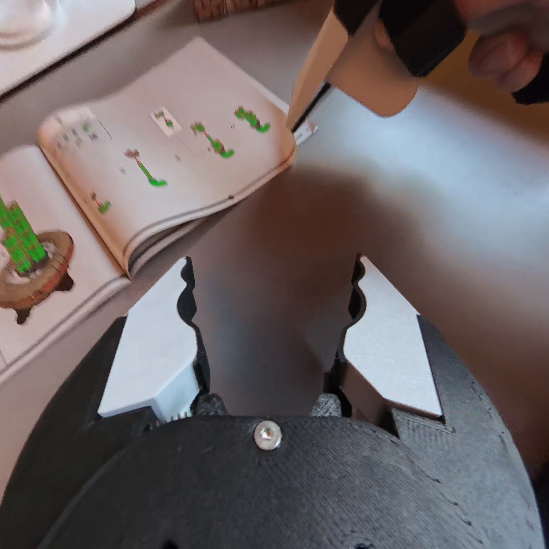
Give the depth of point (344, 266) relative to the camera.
16.0 cm
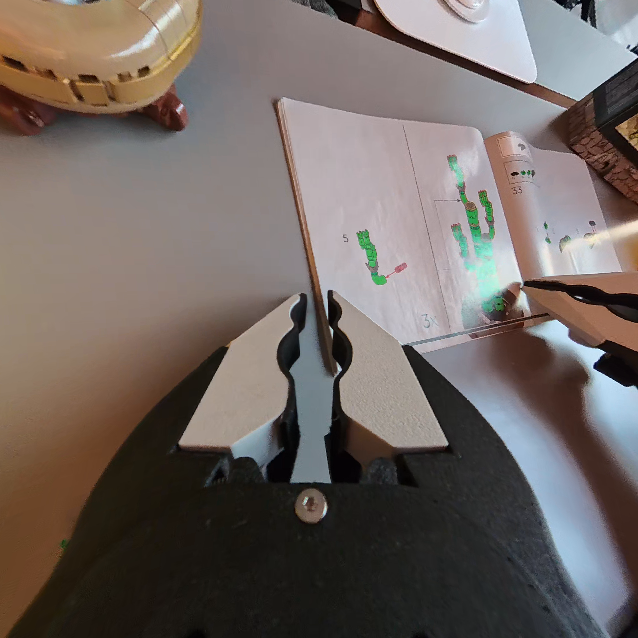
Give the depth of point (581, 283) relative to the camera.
20.2 cm
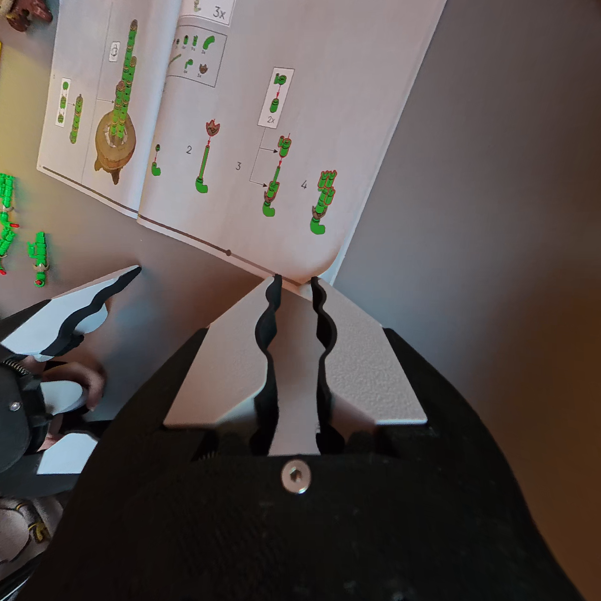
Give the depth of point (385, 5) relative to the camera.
13.8 cm
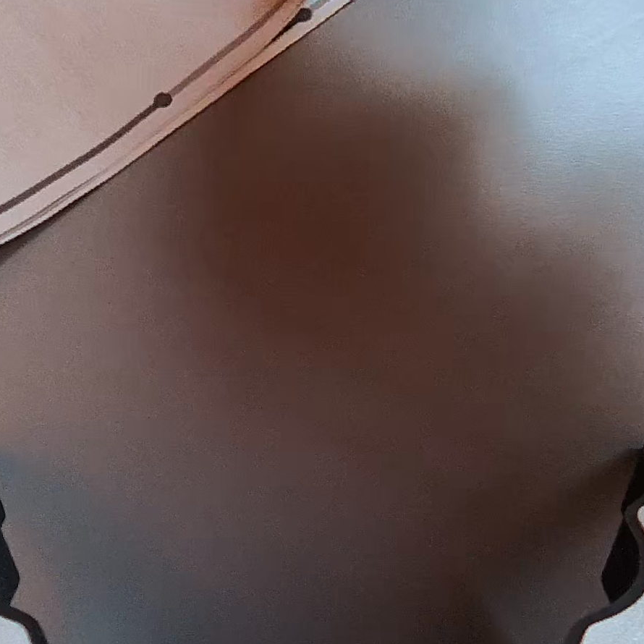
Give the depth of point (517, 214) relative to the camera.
16.5 cm
